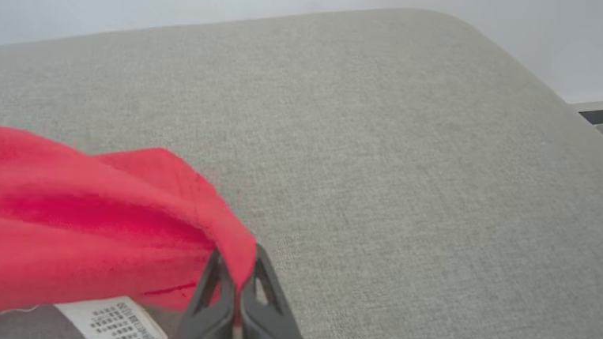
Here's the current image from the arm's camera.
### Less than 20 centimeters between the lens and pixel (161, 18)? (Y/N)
N.

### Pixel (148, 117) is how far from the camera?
27.0 centimeters, roughly.

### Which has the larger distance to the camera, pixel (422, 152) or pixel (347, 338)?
It's pixel (422, 152).

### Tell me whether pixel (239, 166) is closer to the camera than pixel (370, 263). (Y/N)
N.

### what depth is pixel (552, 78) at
That's 78.3 centimeters.

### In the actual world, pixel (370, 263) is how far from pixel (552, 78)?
That's roughly 74.4 centimeters.

